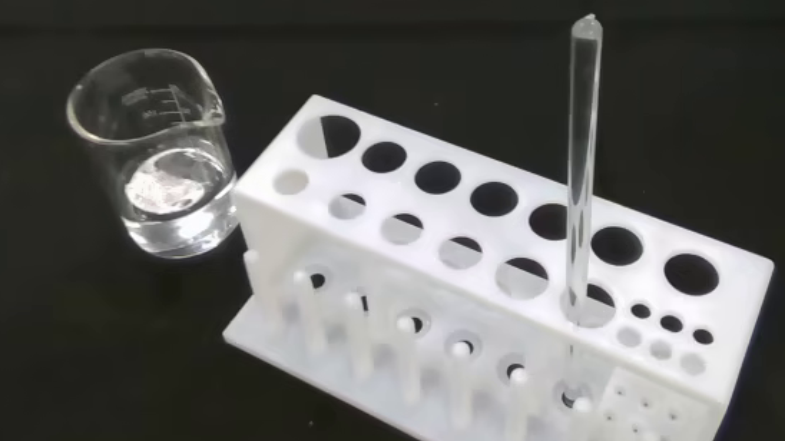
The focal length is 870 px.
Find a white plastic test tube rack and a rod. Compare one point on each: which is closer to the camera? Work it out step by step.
White plastic test tube rack: pixel (386, 229), depth ≈ 38.2 cm
Rod: pixel (586, 30), depth ≈ 22.0 cm
Compare the depths: 22.0 < 38.2
Closer to the camera: rod
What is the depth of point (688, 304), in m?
0.34
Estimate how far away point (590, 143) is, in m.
0.25
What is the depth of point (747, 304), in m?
0.34
